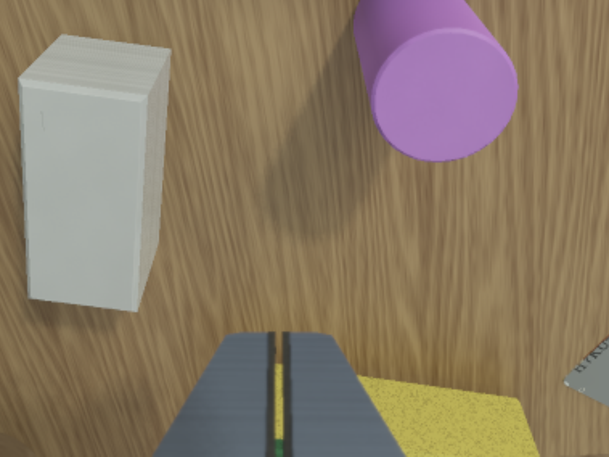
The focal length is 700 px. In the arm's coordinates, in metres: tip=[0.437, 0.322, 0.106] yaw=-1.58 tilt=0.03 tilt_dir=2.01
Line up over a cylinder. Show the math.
Cylinder: pixel (431, 68)
Where the gripper would land: (288, 91)
Offset right in the image ≈ 0.029 m
Offset up in the image ≈ 0.027 m
Image right, in the arm's axes = (cos(yaw), sin(yaw)) = (cos(-1.58), sin(-1.58)) = (-0.009, -1.000)
Image up, in the arm's axes = (-sin(yaw), cos(yaw)) = (1.000, -0.009)
Move = offset right × image right + offset up × image up = 0.029 × (-0.009, -1.000) + 0.027 × (1.000, -0.009) = (0.027, -0.029) m
New position = tip + move = (0.437, 0.322) + (0.027, -0.029) = (0.464, 0.293) m
Length of the move = √(0.027² + (-0.029)²) = 0.040 m
Lined up before the move (within 0.02 m)? 0.040 ≥ 0.02, so no
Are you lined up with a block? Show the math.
Block: pixel (92, 169)
Where the gripper would land: (288, 91)
Offset right in the image ≈ -0.048 m
Offset up in the image ≈ -0.006 m
Image right, in the arm's axes = (cos(yaw), sin(yaw)) = (cos(-1.58), sin(-1.58)) = (-0.009, -1.000)
Image up, in the arm's axes = (-sin(yaw), cos(yaw)) = (1.000, -0.009)
Move = offset right × image right + offset up × image up = -0.048 × (-0.009, -1.000) + (-0.006) × (1.000, -0.009) = (-0.006, 0.048) m
New position = tip + move = (0.437, 0.322) + (-0.006, 0.048) = (0.431, 0.370) m
Length of the move = √((-0.006)² + 0.048²) = 0.048 m
Lined up (within 0.02 m)? 0.048 ≥ 0.02, so no
